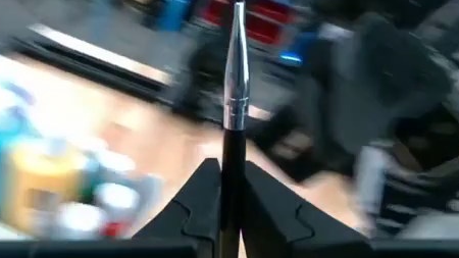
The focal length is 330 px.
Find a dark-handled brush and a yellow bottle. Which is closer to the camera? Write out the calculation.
Dark-handled brush: pixel (236, 74), depth: about 9.1 cm
Yellow bottle: pixel (44, 174), depth: about 23.1 cm
Depths: 9.1 < 23.1
Answer: dark-handled brush
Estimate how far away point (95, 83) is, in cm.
66.3
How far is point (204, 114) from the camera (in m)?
0.677
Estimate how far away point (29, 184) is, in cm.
23.2
